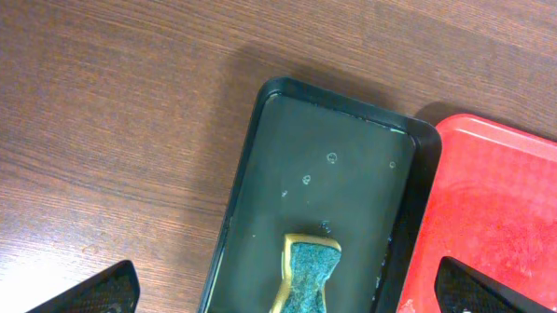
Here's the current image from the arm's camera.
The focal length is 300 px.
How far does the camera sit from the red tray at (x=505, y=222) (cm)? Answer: About 35.4 centimetres.
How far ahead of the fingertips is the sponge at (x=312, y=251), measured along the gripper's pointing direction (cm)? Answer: About 15.7 centimetres.
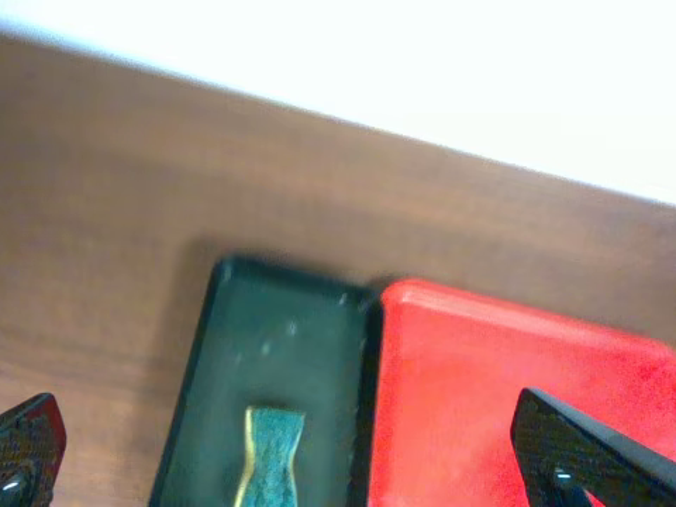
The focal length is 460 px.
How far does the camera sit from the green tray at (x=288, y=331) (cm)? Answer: About 49.4 centimetres.
